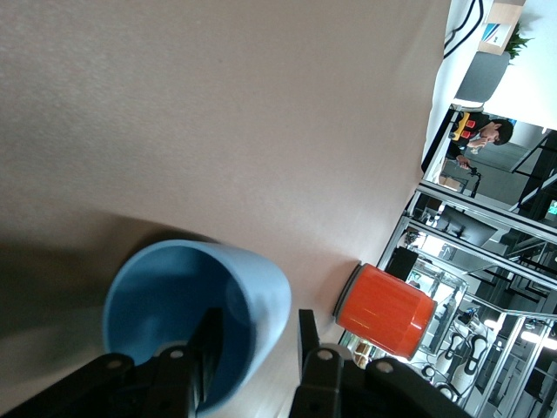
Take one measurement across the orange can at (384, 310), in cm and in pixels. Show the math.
True span ≈ 16.8 cm
Opposite edges: (369, 340), (401, 280)
Apparent span = sqrt((401 - 369)^2 + (340 - 280)^2) = 68 px
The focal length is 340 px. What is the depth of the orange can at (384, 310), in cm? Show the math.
Depth = focal length * true span / apparent span = 340 * 16.8 / 68 = 84.0 cm
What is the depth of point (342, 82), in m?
0.302
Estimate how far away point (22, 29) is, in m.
0.093
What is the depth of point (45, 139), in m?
0.109
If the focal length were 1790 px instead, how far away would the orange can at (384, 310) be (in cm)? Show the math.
Depth = focal length * true span / apparent span = 1790 * 16.8 / 68 = 442.2 cm
